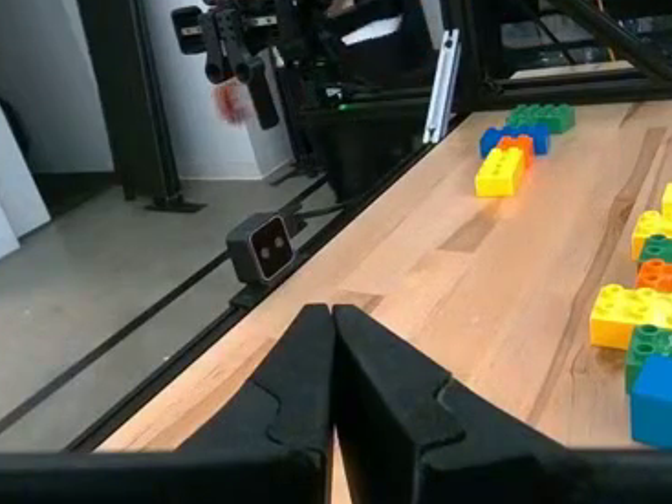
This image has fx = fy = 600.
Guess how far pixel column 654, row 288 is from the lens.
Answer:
0.35 m
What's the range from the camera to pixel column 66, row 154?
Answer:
3.25 m
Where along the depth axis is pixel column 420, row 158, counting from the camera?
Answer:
0.67 m
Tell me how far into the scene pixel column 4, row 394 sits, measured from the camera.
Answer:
1.67 m
